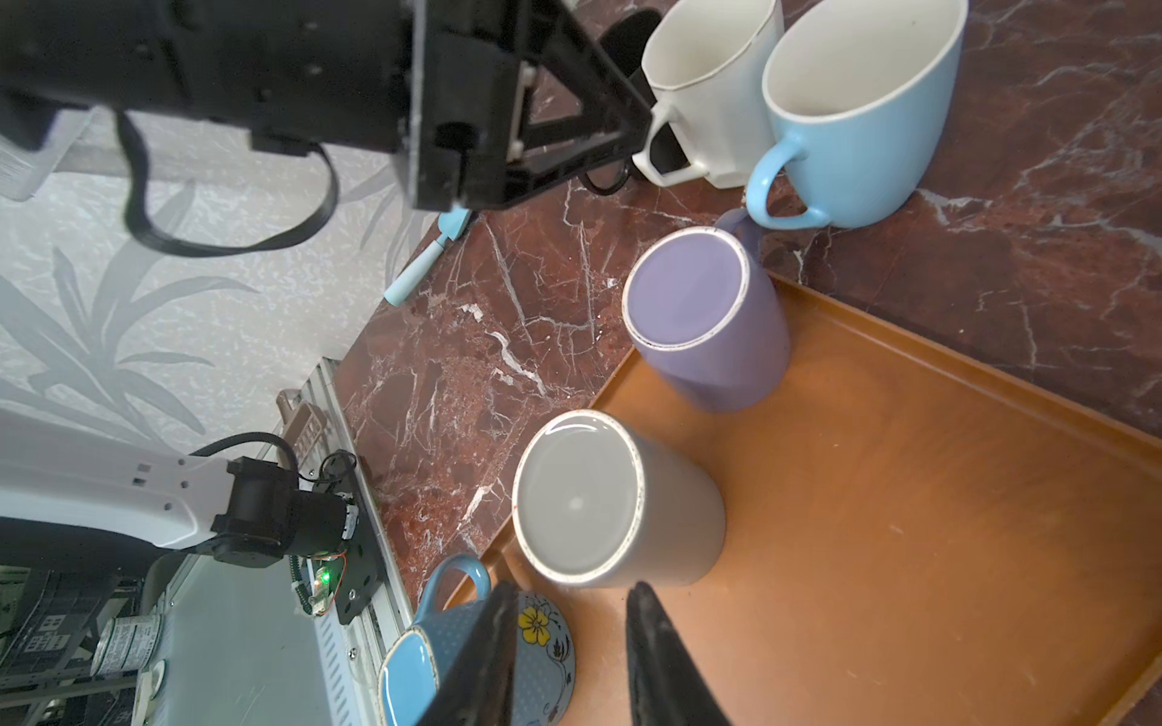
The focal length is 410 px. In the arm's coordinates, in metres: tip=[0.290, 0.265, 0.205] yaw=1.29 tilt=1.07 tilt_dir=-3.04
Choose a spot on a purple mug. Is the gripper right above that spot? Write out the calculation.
Purple mug: at (699, 300)
Going straight down, the gripper lands at: (750, 593)
Offset right in the picture: about 0.020 m (measured parallel to the ground, though from here the point appears left of the landing spot)
Offset up in the picture: about 0.133 m
Picture right, in the arm's axes = (cos(yaw), sin(yaw)) = (cos(1.29), sin(1.29)) = (0.277, 0.961)
Picture up, in the arm's axes = (-sin(yaw), cos(yaw)) = (-0.961, 0.277)
Move = offset right * picture right + offset up * picture up = 0.020 * (0.277, 0.961) + 0.133 * (-0.961, 0.277) = (-0.122, 0.056) m
Goal = tip + move = (0.290, 0.265) + (-0.122, 0.056) = (0.168, 0.321) m
Distance to move = sqrt((-0.122)^2 + 0.056^2) = 0.134 m
Lined up (within 0.02 m)? 0.134 >= 0.02, so no
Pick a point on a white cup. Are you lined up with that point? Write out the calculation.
White cup: at (619, 515)
Going straight down, the gripper lands at: (750, 593)
Offset right in the picture: about -0.025 m
Offset up in the picture: about 0.029 m
Picture right, in the arm's axes = (cos(yaw), sin(yaw)) = (cos(1.29), sin(1.29)) = (0.277, 0.961)
Picture up, in the arm's axes = (-sin(yaw), cos(yaw)) = (-0.961, 0.277)
Move = offset right * picture right + offset up * picture up = -0.025 * (0.277, 0.961) + 0.029 * (-0.961, 0.277) = (-0.035, -0.016) m
Goal = tip + move = (0.290, 0.265) + (-0.035, -0.016) = (0.255, 0.249) m
Distance to move = sqrt((-0.035)^2 + (-0.016)^2) = 0.038 m
Lined up (within 0.02 m)? 0.038 >= 0.02, so no
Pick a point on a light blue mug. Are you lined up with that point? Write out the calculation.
Light blue mug: at (421, 656)
Going straight down, the gripper lands at: (750, 593)
Offset right in the picture: about -0.154 m
Offset up in the picture: about -0.027 m
Picture right, in the arm's axes = (cos(yaw), sin(yaw)) = (cos(1.29), sin(1.29)) = (0.277, 0.961)
Picture up, in the arm's axes = (-sin(yaw), cos(yaw)) = (-0.961, 0.277)
Move = offset right * picture right + offset up * picture up = -0.154 * (0.277, 0.961) + (-0.027) * (-0.961, 0.277) = (-0.017, -0.155) m
Goal = tip + move = (0.290, 0.265) + (-0.017, -0.155) = (0.273, 0.110) m
Distance to move = sqrt((-0.017)^2 + (-0.155)^2) = 0.156 m
Lined up (within 0.02 m)? 0.156 >= 0.02, so no
